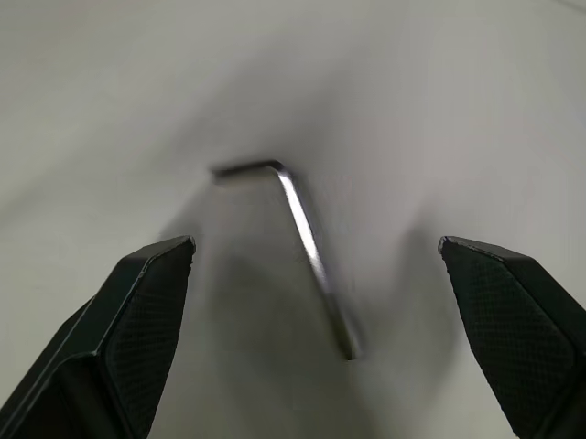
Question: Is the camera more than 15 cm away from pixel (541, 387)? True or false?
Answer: False

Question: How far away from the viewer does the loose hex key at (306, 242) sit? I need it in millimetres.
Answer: 112 mm

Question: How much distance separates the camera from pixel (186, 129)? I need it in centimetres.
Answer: 12.4 cm

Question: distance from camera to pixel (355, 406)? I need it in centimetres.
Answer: 9.5 cm

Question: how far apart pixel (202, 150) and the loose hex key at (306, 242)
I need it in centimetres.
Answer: 4.7 cm

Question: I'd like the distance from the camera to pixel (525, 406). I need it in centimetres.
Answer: 6.6 cm

